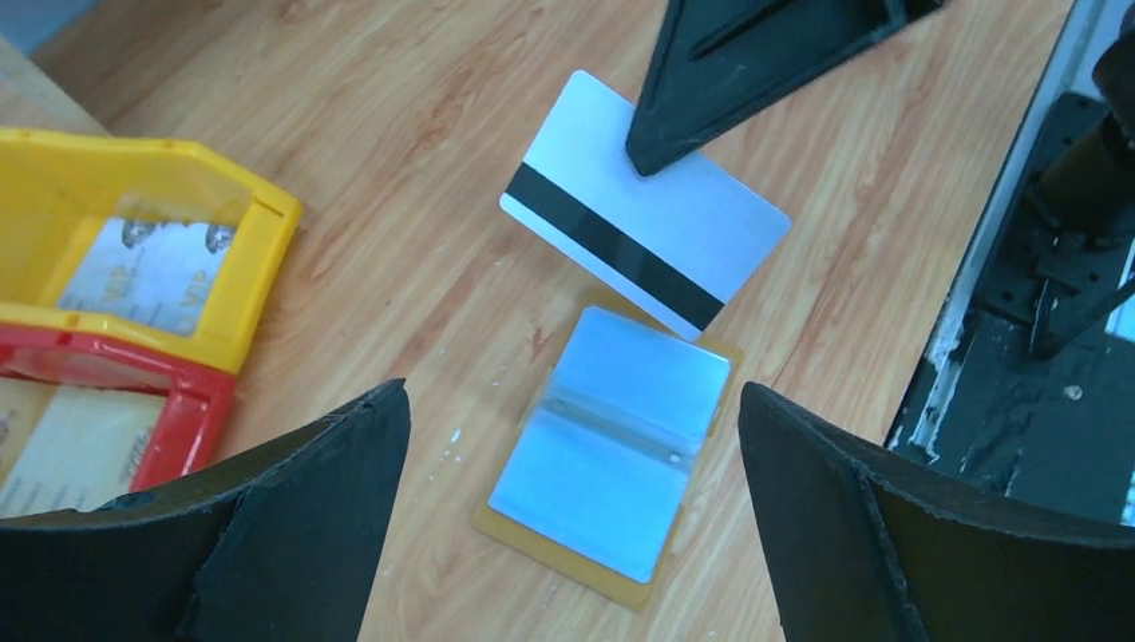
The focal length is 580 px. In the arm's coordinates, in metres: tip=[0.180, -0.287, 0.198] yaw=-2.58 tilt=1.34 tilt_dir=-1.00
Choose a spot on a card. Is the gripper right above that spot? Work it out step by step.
Card: at (672, 233)
Where the gripper would land: (587, 503)
Gap right in the image ≈ 0.032 m
Gap up in the image ≈ 0.062 m
Image right, in the arm's axes = (cos(yaw), sin(yaw)) = (cos(-2.58), sin(-2.58)) = (-0.846, -0.533)
Image up, in the arm's axes = (-sin(yaw), cos(yaw)) = (0.533, -0.846)
Move = gap right · image right + gap up · image up = 0.032 · (-0.846, -0.533) + 0.062 · (0.533, -0.846) = (0.006, -0.070) m
Goal = tip + move = (0.180, -0.287) + (0.006, -0.070) = (0.186, -0.357) m
Distance to move = √(0.006² + (-0.070)²) = 0.070 m
Lined up (within 0.02 m)? 0.070 ≥ 0.02, so no
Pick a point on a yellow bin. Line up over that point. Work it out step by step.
Yellow bin: at (147, 230)
Where the gripper would land: (587, 503)
Gap right in the image ≈ -0.300 m
Gap up in the image ≈ 0.178 m
Image right, in the arm's axes = (cos(yaw), sin(yaw)) = (cos(-2.58), sin(-2.58)) = (-0.846, -0.533)
Image up, in the arm's axes = (-sin(yaw), cos(yaw)) = (0.533, -0.846)
Move = gap right · image right + gap up · image up = -0.300 · (-0.846, -0.533) + 0.178 · (0.533, -0.846) = (0.349, 0.009) m
Goal = tip + move = (0.180, -0.287) + (0.349, 0.009) = (0.529, -0.278) m
Distance to move = √(0.349² + 0.009²) = 0.349 m
Already lined up (within 0.02 m)? 0.349 ≥ 0.02, so no
